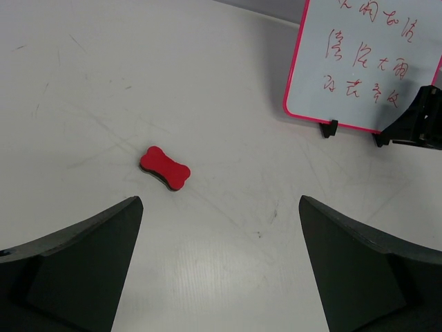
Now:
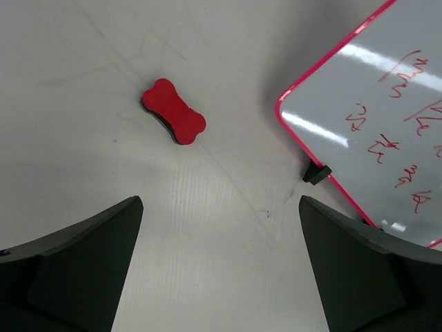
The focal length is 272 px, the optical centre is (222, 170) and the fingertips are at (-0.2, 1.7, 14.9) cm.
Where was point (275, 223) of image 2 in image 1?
[268, 242]
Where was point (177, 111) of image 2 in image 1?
[167, 166]
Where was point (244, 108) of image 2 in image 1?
[218, 156]
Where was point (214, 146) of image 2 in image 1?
[201, 188]
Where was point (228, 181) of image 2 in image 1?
[219, 214]
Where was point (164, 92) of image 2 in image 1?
[154, 154]
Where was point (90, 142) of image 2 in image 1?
[106, 201]
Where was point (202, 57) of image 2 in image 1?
[178, 127]
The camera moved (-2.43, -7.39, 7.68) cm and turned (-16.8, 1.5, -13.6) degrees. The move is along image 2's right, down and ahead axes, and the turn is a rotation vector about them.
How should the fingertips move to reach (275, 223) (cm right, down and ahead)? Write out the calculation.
In image 1: (268, 242)
Lens distortion: small
With the camera's turn undone = (268, 242) rotated by (16.8, -1.5, 13.6) degrees = (251, 169)
Parallax in y = 169 - 223 = -54 px
Pixels from centre = 169 - 170 = -1 px
Depth = (focal length · move down - pixels from centre · move ahead) / parallax = (272 · (-7.39) - (-1) · 7.68) / (-54) = (-2010.08 - (-7.68)) / (-54) = -2002.4 / (-54) = 37.1 cm
Right of the camera = (x - centre x) · depth / focal length = (275 - 222) · 37.1 / 272 = 7.2 cm
Down from the camera = (y - centre y) · depth / focal length = (223 - 170) · 37.1 / 272 = 7.2 cm
From the fingertips = (right, down, depth) - fingertips = (7.2, 7.2, 37.1) - (-0.2, 1.7, 14.9) = (7.4, 5.5, 22.2) cm
Between the fingers? no
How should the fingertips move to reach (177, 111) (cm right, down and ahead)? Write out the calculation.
In image 1: (167, 166)
Lens distortion: small
With the camera's turn undone = (167, 166) rotated by (16.8, -1.5, 13.6) degrees = (169, 69)
Parallax in y = 69 - 111 = -42 px
Pixels from centre = 69 - 170 = -101 px
Depth = (focal length · move down - pixels from centre · move ahead) / parallax = (272 · (-7.39) - (-101) · 7.68) / (-42) = (-2010.08 - (-775.68)) / (-42) = -1234.4 / (-42) = 29.4 cm
Right of the camera = (x - centre x) · depth / focal length = (177 - 222) · 29.4 / 272 = -4.9 cm
Down from the camera = (y - centre y) · depth / focal length = (111 - 170) · 29.4 / 272 = -6.4 cm
From the fingertips = (right, down, depth) - fingertips = (-4.9, -6.4, 29.4) - (-0.2, 1.7, 14.9) = (-4.7, -8.1, 14.5) cm
Between the fingers? no
